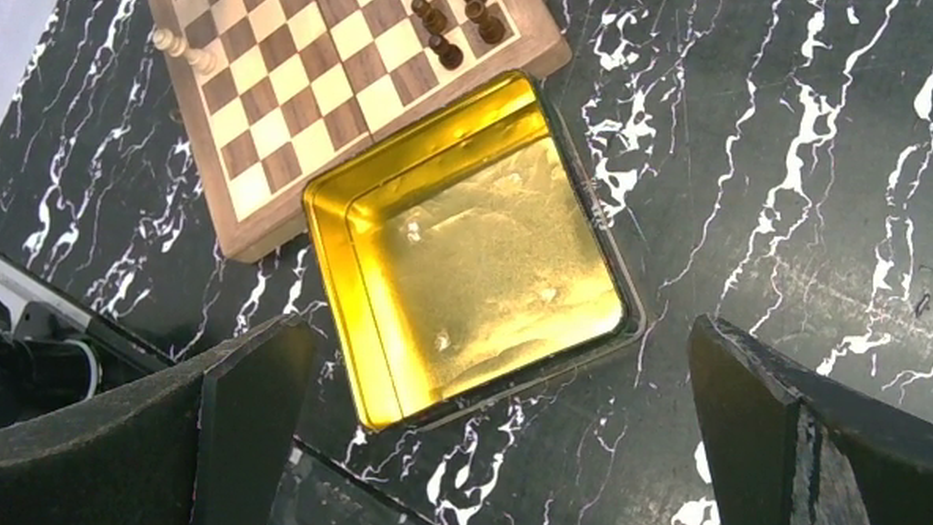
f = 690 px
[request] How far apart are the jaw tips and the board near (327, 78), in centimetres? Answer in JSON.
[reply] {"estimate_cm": 39.3}
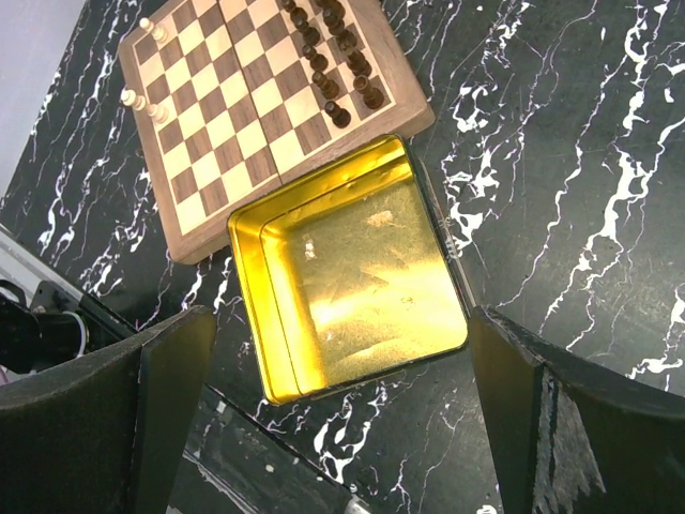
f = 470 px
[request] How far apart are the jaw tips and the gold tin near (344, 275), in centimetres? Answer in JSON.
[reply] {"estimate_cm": 25.8}
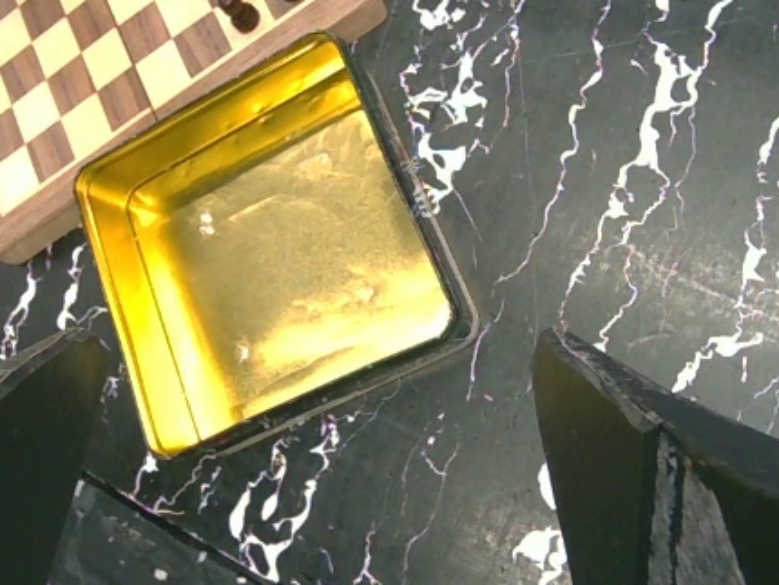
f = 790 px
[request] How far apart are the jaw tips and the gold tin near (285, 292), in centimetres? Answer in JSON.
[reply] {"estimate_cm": 28.7}
